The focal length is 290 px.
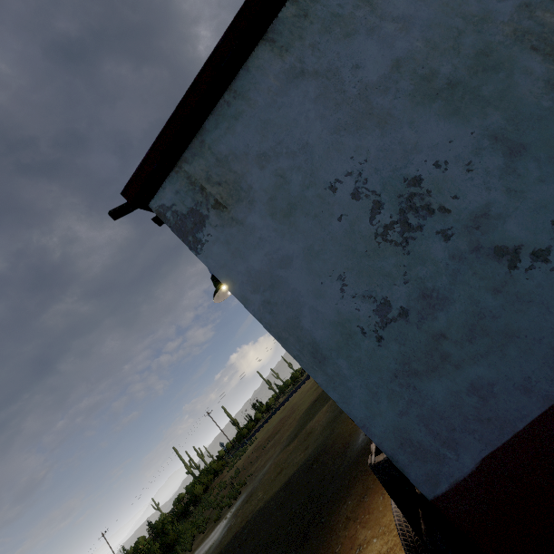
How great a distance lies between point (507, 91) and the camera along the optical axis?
5.82 ft

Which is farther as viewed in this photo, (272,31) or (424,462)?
(272,31)

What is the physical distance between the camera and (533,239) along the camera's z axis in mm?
1732

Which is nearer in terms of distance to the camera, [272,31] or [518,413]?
[518,413]

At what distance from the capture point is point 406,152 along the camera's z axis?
6.44 feet

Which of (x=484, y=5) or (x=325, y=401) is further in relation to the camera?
(x=325, y=401)

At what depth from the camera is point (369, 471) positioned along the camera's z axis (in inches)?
202

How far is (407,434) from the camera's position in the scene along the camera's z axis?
1.97 m

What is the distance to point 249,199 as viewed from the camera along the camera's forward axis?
2.36 meters

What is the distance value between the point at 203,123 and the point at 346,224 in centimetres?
155

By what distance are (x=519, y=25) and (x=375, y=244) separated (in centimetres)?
155

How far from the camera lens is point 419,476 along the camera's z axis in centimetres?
194

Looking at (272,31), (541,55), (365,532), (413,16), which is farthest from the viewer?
(365,532)

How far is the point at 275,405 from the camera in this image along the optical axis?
153 ft

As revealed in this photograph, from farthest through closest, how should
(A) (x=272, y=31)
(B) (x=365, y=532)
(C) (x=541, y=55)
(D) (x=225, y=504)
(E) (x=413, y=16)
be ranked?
(D) (x=225, y=504)
(B) (x=365, y=532)
(A) (x=272, y=31)
(E) (x=413, y=16)
(C) (x=541, y=55)

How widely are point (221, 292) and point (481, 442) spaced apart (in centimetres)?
299

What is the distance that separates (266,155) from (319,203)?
0.60m

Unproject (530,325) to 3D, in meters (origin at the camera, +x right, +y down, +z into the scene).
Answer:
(1.51, 0.29, 1.74)

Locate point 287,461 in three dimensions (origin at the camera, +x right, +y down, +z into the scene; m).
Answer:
(0.46, 7.73, 12.34)

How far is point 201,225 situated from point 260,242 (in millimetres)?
580

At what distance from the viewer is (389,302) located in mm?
2002

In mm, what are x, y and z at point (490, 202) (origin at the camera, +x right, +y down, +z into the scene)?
(1329, -467, 1804)

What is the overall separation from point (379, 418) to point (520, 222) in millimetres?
1540
